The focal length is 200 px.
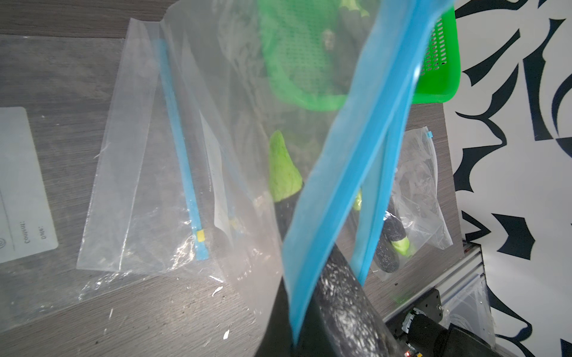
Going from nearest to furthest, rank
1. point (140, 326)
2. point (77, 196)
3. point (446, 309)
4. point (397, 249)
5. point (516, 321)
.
1. point (77, 196)
2. point (140, 326)
3. point (397, 249)
4. point (446, 309)
5. point (516, 321)

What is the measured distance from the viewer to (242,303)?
284 mm

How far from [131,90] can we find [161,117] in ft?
0.13

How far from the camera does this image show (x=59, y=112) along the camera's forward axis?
208 mm

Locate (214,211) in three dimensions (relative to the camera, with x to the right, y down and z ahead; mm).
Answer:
(-100, 49, 259)

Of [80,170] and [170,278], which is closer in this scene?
[80,170]

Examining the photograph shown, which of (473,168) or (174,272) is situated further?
(473,168)

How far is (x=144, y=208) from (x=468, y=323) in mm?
758

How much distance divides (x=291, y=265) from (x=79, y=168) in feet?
0.88

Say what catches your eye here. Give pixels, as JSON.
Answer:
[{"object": "clear zip-top bag", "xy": [247, 108]}, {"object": "green cap", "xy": [282, 172]}]

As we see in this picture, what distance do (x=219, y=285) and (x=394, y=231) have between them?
0.27 metres

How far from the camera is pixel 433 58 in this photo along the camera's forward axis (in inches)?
14.86

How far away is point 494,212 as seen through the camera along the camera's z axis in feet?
1.66

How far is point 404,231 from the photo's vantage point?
32.2cm

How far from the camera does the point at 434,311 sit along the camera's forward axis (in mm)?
446

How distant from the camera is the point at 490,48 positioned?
0.45 metres

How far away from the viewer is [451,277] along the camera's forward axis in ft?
1.61

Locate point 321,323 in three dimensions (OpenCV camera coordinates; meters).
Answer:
(0.010, 0.047, 0.067)
